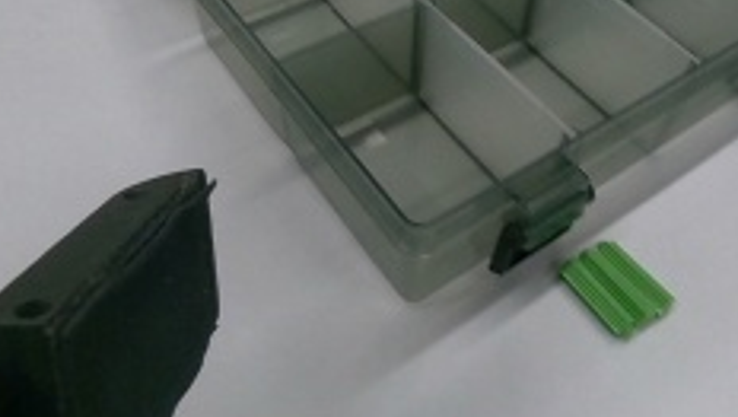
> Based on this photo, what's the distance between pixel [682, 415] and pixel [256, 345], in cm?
roughly 10.9 cm
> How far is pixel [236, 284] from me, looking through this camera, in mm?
roughly 191 mm
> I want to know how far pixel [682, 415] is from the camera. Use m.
roughly 0.169 m
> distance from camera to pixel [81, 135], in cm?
roughly 22.0 cm
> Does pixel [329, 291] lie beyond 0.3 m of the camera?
nope
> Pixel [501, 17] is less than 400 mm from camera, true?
yep
